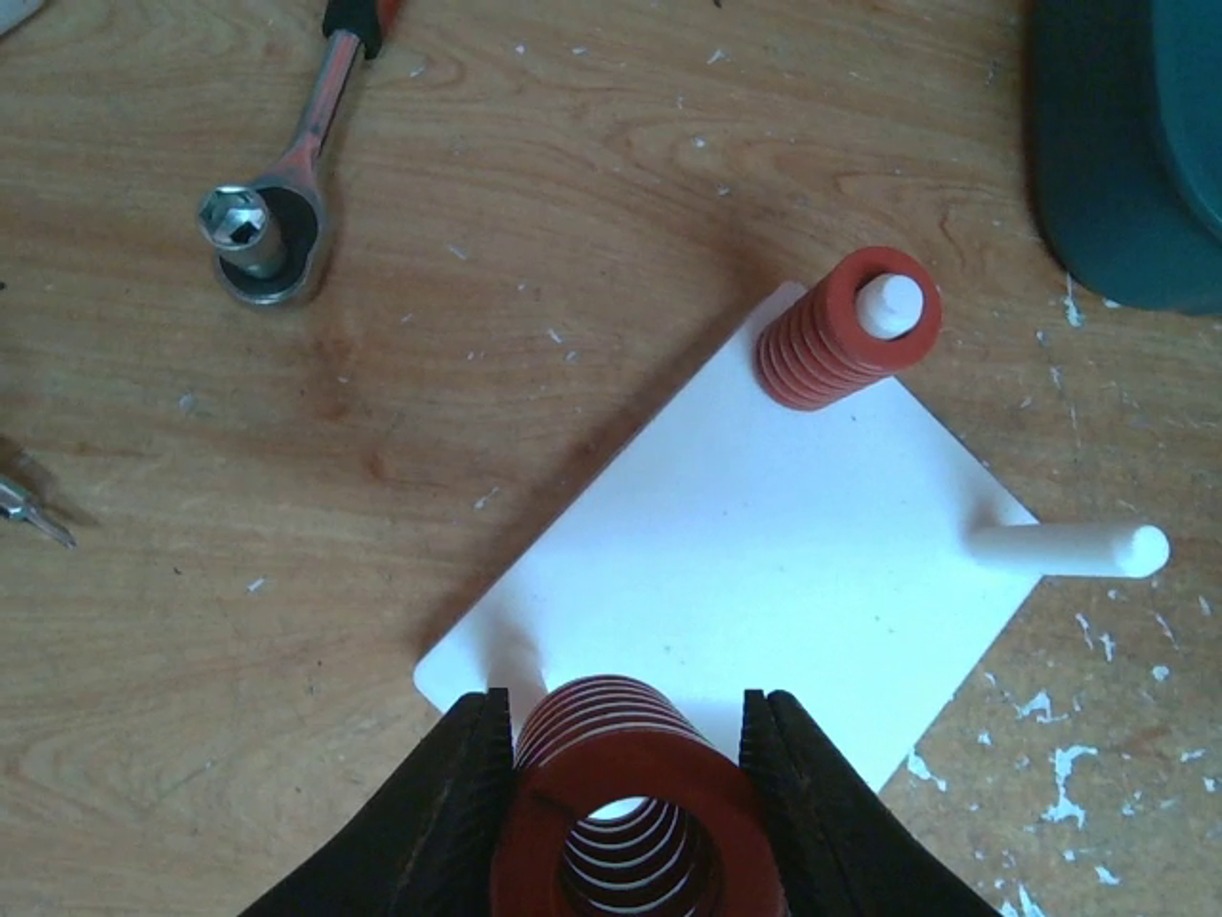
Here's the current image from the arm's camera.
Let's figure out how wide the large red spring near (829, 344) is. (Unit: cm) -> Around 2.6 cm, I'd say.
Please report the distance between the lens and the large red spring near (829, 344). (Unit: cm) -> Somewhere near 17.3 cm.
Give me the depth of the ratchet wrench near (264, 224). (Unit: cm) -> The ratchet wrench near (264, 224) sits about 18.0 cm away.
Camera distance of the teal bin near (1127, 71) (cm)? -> I'd say 20.5 cm.
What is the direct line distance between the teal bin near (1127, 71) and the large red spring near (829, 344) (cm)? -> Around 12.8 cm.
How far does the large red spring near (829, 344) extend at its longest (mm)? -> I make the large red spring near (829, 344) about 54 mm.
